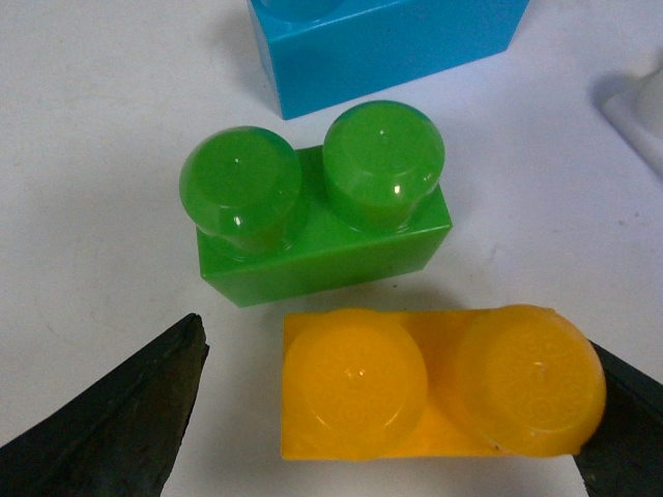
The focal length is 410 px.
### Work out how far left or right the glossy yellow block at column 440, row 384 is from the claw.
Right: 13 mm

